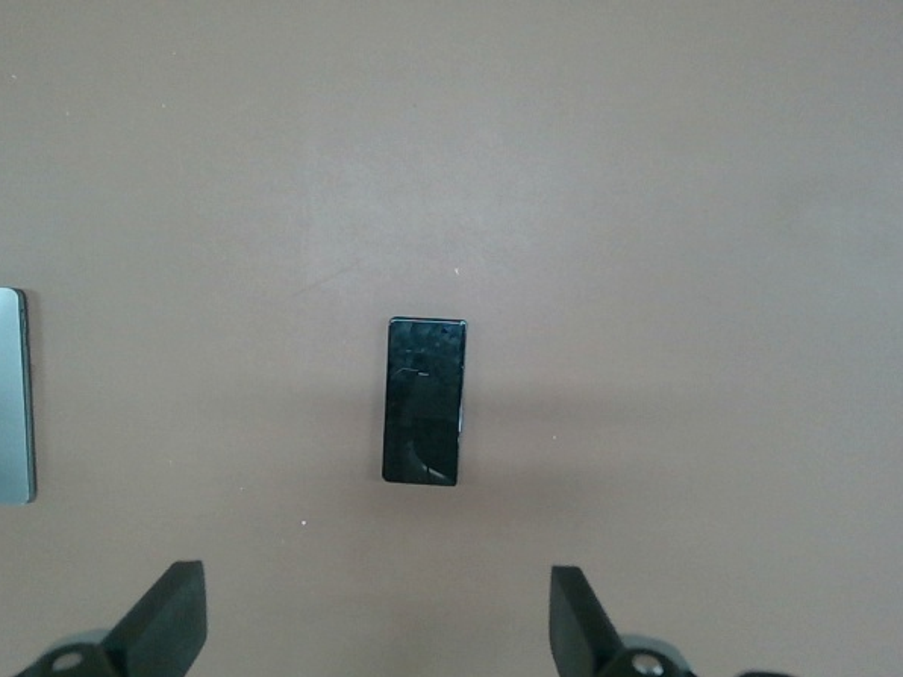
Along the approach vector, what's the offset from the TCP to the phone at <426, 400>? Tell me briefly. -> The approach-axis offset between the TCP and the phone at <426, 400> is 38 centimeters.
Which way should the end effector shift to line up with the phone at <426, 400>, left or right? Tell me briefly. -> In this image, the phone at <426, 400> sits on the gripper's right.
